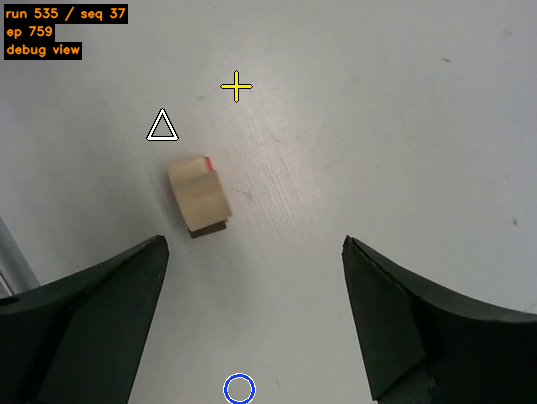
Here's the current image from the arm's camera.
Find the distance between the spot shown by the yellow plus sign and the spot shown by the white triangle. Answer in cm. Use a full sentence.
The actual distance between the spot shown by the yellow plus sign and the spot shown by the white triangle is close to 8 cm.
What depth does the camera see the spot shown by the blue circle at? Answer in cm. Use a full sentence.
The z-distance from the camera to the spot shown by the blue circle is 35 cm.
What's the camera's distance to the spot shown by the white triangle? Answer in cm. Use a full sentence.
The distance from the camera to the spot shown by the white triangle comes out to 30 cm.
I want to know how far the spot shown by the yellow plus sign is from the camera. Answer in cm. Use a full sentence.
Along the camera's viewing axis, the spot shown by the yellow plus sign is 31 cm out.
